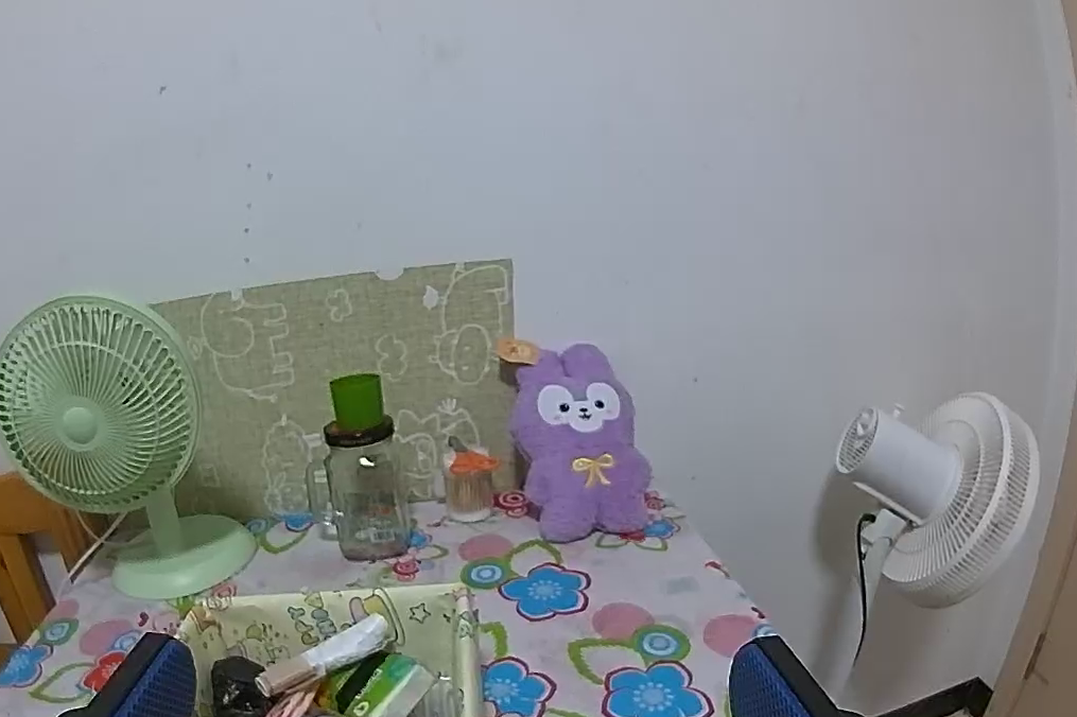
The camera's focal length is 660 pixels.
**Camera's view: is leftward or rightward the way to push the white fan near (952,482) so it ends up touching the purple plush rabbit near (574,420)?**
leftward

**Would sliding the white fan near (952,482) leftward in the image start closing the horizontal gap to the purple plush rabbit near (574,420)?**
yes

